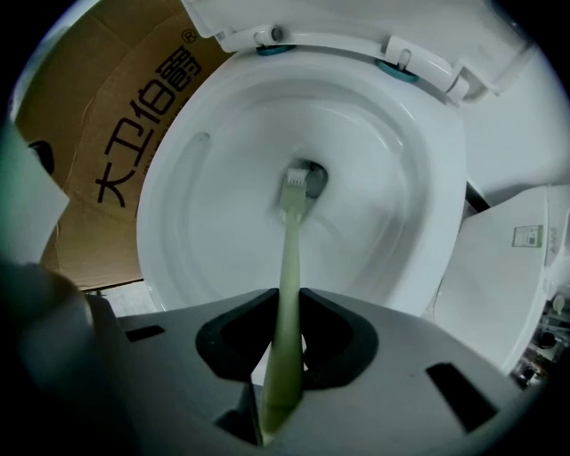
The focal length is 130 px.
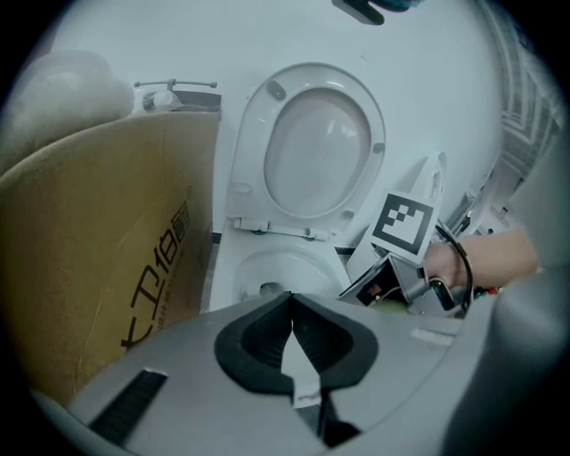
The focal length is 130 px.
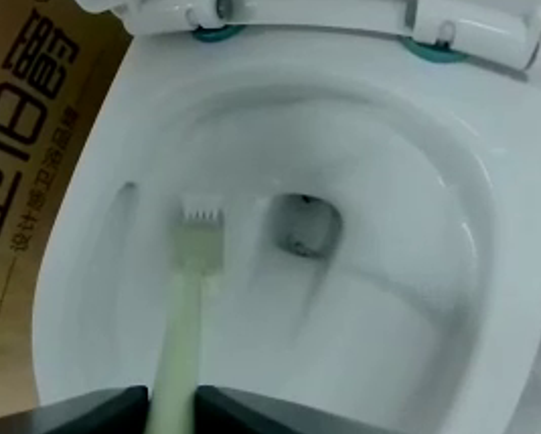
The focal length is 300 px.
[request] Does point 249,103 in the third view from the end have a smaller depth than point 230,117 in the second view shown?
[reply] yes
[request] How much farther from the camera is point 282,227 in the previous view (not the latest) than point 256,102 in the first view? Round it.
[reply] 9 inches
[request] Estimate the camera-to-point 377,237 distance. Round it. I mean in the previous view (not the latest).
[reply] approximately 5 inches
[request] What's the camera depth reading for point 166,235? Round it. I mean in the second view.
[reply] approximately 8 inches
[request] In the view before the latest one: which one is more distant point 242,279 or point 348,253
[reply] point 348,253
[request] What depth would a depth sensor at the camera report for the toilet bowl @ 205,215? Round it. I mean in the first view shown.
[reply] approximately 8 inches
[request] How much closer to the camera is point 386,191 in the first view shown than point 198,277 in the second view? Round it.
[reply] 11 inches
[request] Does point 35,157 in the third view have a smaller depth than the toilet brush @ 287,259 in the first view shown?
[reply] no
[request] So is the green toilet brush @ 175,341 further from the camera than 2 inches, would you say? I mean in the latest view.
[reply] yes
